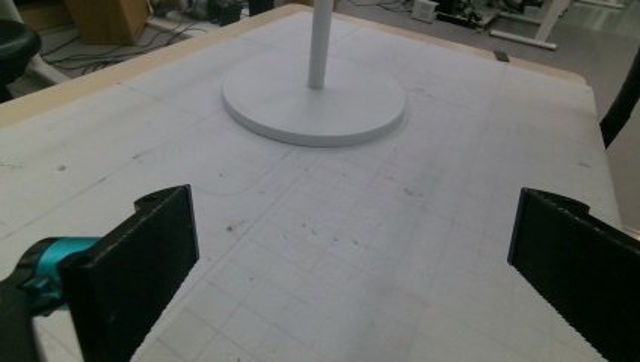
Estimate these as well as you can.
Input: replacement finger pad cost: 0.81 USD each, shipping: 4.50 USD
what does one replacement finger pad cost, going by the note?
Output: One replacement finger pad costs 0.81 USD.
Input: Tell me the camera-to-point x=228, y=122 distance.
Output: roughly 32.9 cm
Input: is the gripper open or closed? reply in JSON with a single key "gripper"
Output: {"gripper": "open"}
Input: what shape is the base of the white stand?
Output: round, flat disc
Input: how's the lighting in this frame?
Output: a bit dim
